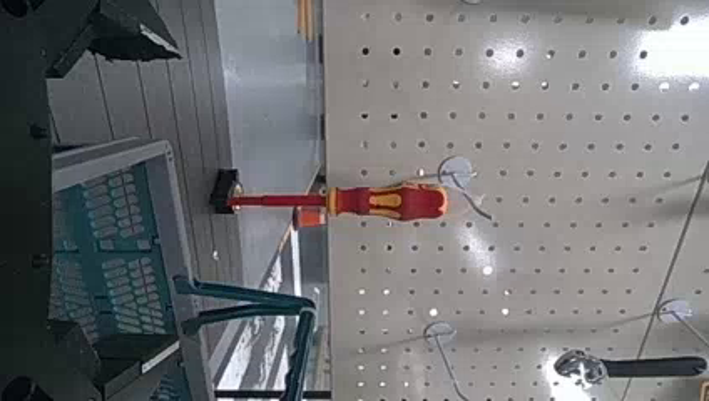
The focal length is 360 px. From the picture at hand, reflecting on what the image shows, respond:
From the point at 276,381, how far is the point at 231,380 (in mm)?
1251

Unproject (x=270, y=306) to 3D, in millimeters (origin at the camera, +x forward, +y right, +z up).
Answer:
(327, -78, -92)

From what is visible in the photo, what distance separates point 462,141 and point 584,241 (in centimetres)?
18.7

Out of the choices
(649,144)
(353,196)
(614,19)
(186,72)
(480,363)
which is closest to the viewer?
(353,196)

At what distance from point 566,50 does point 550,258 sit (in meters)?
0.221

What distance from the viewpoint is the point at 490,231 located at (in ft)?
1.312

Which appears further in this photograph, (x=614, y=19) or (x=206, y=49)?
(x=206, y=49)

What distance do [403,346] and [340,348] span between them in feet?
0.263

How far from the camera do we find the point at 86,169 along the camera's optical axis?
197mm

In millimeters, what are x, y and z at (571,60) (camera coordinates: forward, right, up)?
(339, 202, 136)

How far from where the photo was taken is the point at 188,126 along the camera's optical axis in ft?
2.154

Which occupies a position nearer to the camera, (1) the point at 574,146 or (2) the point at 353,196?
(2) the point at 353,196

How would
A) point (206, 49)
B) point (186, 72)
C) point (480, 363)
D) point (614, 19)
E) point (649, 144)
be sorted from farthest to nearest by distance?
point (206, 49) → point (186, 72) → point (480, 363) → point (649, 144) → point (614, 19)

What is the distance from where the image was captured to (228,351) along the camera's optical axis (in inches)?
106.34

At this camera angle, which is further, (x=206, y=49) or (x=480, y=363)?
(x=206, y=49)

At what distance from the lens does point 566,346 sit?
0.458 m

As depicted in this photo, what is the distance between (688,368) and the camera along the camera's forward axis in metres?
0.358

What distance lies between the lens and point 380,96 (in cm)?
35.1

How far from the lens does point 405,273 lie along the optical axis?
41.9cm

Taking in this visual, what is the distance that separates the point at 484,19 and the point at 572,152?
162 mm

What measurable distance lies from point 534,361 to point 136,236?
0.480 meters

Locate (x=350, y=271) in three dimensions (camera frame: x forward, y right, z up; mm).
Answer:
(418, -7, -77)

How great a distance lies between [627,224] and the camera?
1.303 ft
